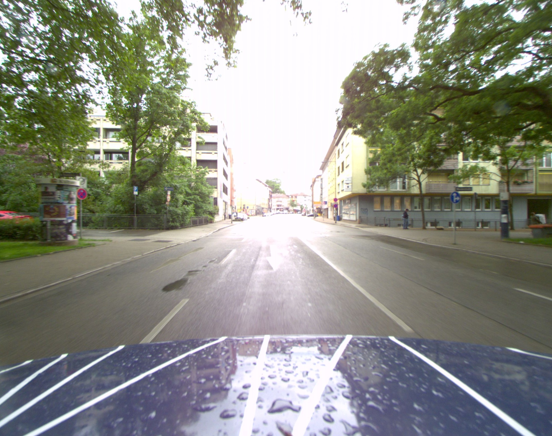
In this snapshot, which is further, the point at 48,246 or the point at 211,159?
the point at 211,159

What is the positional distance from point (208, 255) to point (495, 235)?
20635 millimetres

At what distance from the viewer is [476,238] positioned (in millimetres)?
15953

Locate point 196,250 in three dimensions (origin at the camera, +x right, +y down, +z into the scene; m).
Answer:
(-3.67, 1.48, 11.05)

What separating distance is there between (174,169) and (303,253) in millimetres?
19454

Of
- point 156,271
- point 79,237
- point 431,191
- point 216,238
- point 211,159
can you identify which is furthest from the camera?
point 211,159

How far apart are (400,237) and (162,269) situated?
582 inches

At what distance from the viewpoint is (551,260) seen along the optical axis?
28.0 ft

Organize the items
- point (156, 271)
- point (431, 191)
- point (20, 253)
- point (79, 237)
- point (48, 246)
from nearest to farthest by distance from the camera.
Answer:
1. point (156, 271)
2. point (20, 253)
3. point (48, 246)
4. point (79, 237)
5. point (431, 191)

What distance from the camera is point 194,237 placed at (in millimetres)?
16811

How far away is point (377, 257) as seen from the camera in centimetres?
900

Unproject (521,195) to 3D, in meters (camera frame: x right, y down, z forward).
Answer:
(31.18, -2.87, 32.05)

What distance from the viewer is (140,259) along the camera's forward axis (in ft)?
28.9

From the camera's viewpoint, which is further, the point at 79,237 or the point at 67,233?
the point at 79,237

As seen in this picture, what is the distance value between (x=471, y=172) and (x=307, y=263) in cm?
2526

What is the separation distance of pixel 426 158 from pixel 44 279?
72.7 ft

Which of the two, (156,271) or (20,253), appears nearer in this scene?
(156,271)

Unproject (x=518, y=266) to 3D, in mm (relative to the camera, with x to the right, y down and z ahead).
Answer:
(7833, 1562, 8201)

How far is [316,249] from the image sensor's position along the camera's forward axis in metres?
10.6

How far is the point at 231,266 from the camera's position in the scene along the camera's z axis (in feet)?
25.3

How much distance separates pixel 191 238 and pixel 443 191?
29.2 metres

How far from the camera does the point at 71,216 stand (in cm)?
1002

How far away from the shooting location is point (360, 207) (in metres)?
30.8
